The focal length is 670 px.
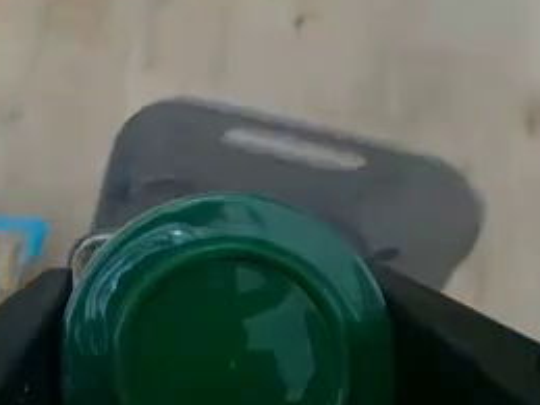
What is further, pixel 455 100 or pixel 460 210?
pixel 455 100

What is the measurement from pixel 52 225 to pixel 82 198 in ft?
0.060

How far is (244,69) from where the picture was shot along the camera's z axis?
337mm

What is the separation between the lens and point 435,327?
0.284 ft

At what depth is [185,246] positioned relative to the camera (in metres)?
0.083

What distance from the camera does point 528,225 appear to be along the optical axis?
35.7 centimetres

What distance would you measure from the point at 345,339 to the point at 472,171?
0.286 metres

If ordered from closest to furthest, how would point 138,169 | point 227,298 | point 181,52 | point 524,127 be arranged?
point 227,298
point 138,169
point 181,52
point 524,127

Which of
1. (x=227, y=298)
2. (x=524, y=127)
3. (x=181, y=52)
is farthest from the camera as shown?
(x=524, y=127)

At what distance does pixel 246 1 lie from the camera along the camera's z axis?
0.345m

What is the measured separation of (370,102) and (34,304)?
11.15 inches

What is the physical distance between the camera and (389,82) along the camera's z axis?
0.355 metres

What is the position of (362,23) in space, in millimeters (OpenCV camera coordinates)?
(46, -93, 358)

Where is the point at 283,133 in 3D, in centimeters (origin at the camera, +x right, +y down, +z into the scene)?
(0.4, -2.6, 26.1)

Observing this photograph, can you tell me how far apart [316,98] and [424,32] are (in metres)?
0.071

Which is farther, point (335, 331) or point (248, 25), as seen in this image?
point (248, 25)

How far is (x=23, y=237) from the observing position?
0.246 meters

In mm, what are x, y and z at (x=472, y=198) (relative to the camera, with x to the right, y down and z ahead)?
(71, -2, 261)

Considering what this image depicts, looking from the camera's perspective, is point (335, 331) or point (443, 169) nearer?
point (335, 331)

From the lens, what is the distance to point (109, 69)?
0.320m

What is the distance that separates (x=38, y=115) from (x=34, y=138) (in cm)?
1.2

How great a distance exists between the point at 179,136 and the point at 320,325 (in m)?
0.184

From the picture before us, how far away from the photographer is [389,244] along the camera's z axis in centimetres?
32.3
